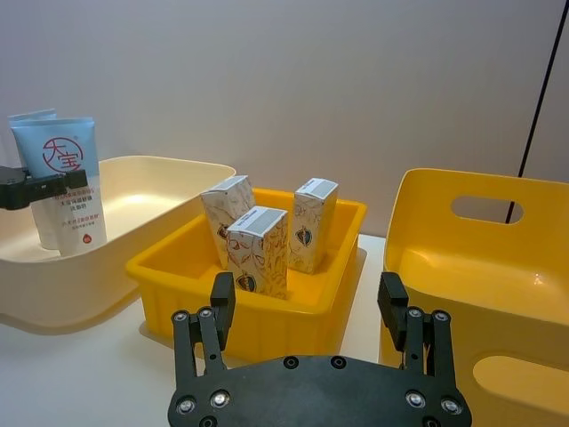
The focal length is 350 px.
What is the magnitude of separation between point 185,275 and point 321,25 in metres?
0.358

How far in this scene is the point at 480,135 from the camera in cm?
43.5

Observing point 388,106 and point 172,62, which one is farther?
point 172,62

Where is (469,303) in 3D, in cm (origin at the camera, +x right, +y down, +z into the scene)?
(9.5, 4.6, 17.9)

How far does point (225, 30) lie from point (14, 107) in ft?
1.729

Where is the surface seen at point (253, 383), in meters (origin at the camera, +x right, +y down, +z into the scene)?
(-0.011, 0.056, 0.114)

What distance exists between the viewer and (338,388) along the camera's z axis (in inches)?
4.39

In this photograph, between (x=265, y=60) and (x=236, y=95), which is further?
(x=236, y=95)

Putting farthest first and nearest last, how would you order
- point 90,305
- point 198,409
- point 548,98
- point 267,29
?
point 267,29 > point 548,98 > point 90,305 > point 198,409

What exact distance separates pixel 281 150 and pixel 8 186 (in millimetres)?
341

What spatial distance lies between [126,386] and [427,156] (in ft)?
1.398

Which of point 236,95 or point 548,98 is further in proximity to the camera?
point 236,95

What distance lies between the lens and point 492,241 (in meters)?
0.438

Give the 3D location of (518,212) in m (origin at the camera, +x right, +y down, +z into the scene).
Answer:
(0.301, -0.002, 0.448)

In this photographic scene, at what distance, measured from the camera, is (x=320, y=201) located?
37.5 centimetres

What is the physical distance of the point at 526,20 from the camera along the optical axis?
380mm

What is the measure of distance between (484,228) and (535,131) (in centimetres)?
12.9

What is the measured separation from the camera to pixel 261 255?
0.290 meters

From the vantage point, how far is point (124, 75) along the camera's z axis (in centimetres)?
59.3

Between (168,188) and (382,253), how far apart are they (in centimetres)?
38.8

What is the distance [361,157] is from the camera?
0.498 m

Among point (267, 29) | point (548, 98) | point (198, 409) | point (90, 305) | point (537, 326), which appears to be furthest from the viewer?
point (267, 29)

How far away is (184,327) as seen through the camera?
142mm
